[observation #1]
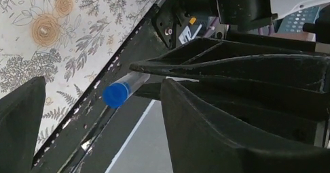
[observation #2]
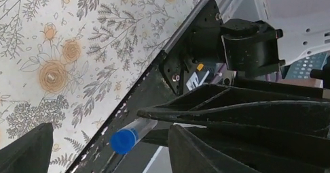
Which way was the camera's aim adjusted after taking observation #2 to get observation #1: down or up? down
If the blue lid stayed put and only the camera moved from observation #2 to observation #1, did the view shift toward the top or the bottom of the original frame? the bottom
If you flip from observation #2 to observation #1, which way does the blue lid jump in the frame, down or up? up
